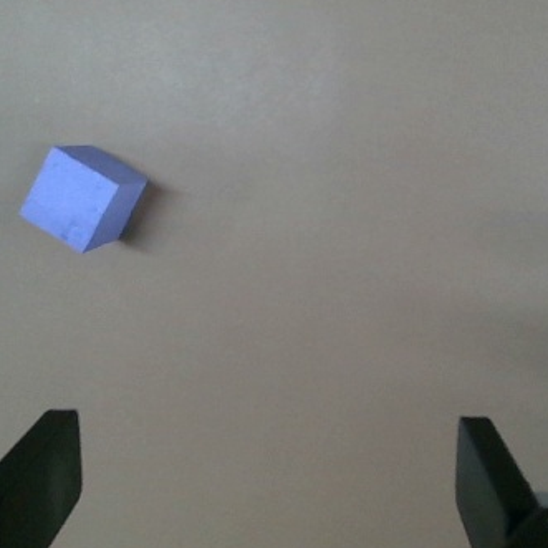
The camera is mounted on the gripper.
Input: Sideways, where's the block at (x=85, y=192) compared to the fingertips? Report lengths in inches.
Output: 6.2 in to the left to line up with the block at (x=85, y=192).
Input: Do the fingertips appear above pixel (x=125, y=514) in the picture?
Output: Yes.
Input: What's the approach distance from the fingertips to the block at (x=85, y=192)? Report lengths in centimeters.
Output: About 31.6 cm along the axis.
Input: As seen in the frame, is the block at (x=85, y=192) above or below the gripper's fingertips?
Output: In the frame, the block at (x=85, y=192) is above the gripper's fingertips.
